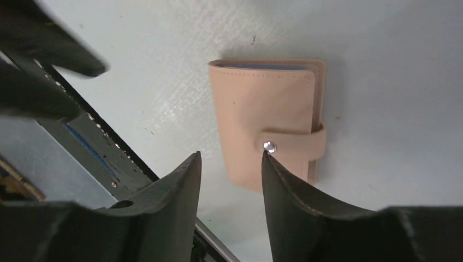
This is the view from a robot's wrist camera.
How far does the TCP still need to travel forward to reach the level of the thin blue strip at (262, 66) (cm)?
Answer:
Around 4.4 cm forward.
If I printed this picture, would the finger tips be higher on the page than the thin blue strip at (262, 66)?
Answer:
No.
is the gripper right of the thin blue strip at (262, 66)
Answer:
No.
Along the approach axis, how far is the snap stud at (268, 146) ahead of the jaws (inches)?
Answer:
Still 0.5 in.
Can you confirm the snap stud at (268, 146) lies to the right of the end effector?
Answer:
Yes.
